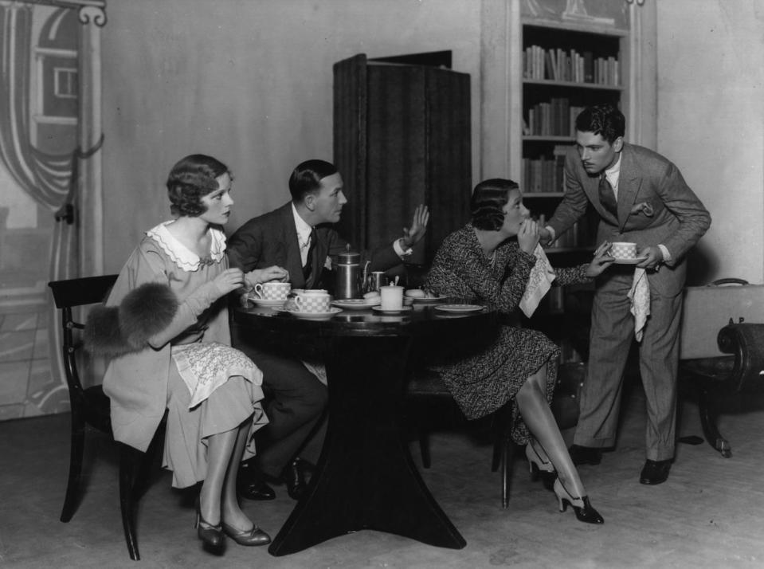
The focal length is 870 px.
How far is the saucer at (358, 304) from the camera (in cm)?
290.0
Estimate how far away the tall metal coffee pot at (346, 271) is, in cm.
309.2
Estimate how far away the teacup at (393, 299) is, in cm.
276.0
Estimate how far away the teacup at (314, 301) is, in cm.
269.1
